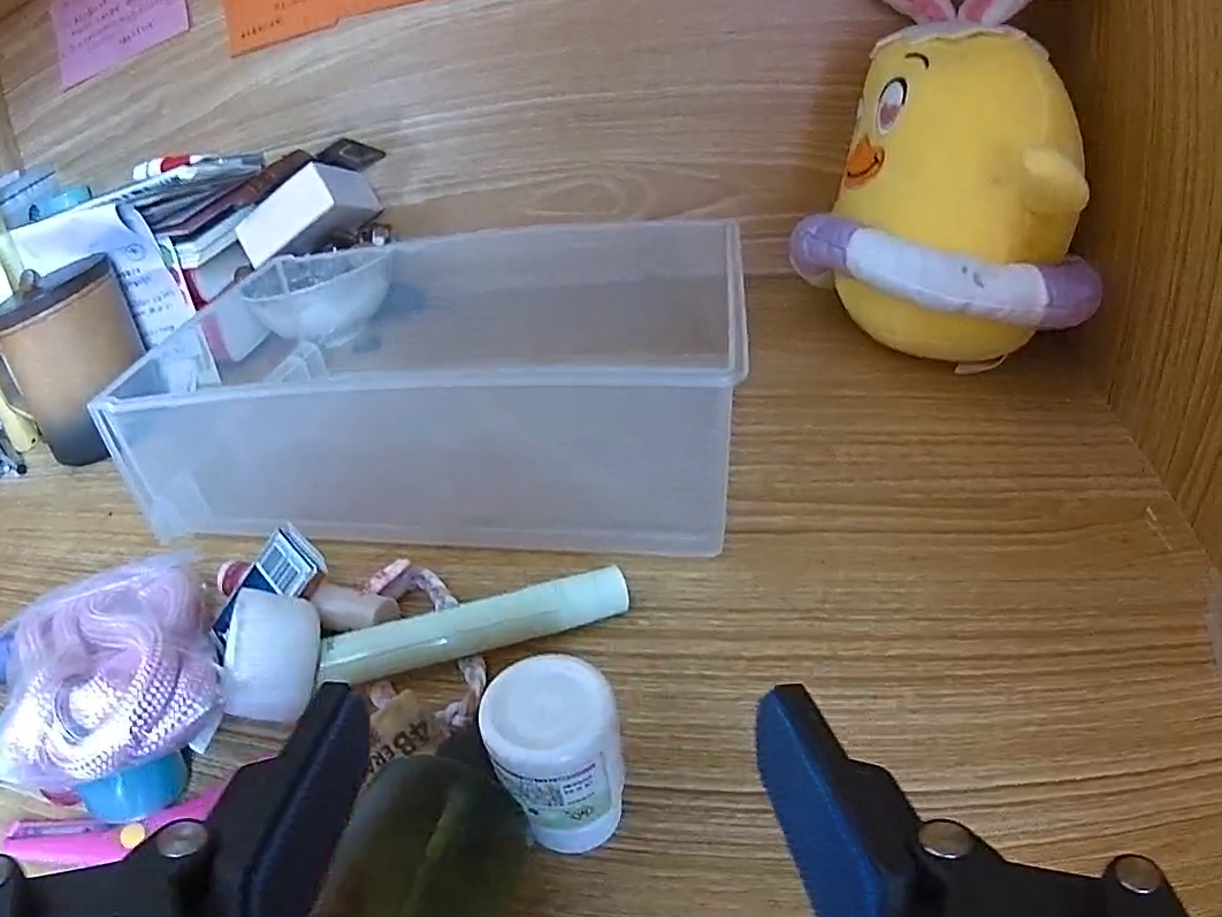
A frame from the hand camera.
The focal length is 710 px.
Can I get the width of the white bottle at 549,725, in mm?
Probably around 27mm.
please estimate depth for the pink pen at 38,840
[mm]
Approximately 166mm.
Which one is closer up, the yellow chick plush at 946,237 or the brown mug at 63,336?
The yellow chick plush is in front.
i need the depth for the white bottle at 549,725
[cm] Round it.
About 14cm.
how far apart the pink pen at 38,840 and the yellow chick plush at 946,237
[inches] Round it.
It's about 16in.
